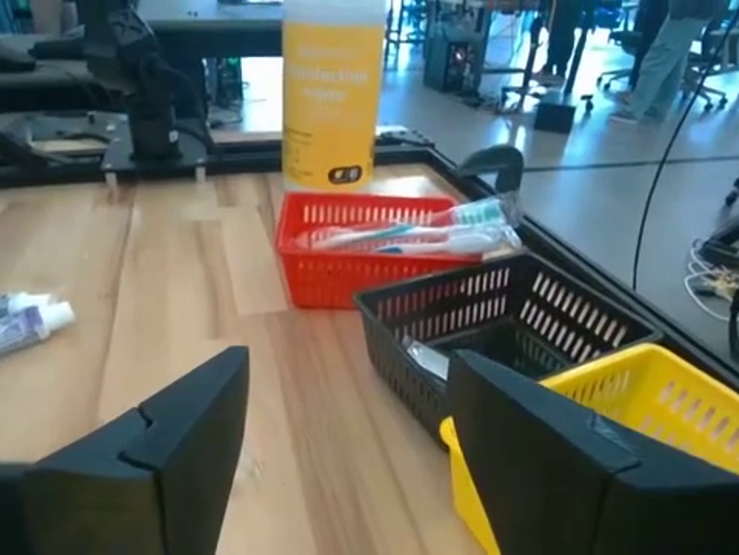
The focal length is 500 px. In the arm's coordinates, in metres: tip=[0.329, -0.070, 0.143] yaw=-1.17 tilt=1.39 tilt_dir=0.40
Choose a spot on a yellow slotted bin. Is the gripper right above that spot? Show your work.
Yellow slotted bin: at (639, 384)
Where the gripper would land: below the image
Error right in the image ≈ 0.174 m
Error up in the image ≈ 0.127 m
Image right, in the arm's axes = (cos(yaw), sin(yaw)) = (cos(-1.17), sin(-1.17)) = (0.390, -0.921)
Image up, in the arm's axes = (-sin(yaw), cos(yaw)) = (0.921, 0.390)
Move = error right × image right + error up × image up = 0.174 × (0.390, -0.921) + 0.127 × (0.921, 0.390) = (0.185, -0.111) m
Target = tip + move = (0.329, -0.070) + (0.185, -0.111) = (0.514, -0.181) m
Distance to move = √(0.185² + (-0.111)²) = 0.216 m
Lined up (within 0.02 m)? 0.216 ≥ 0.02, so no
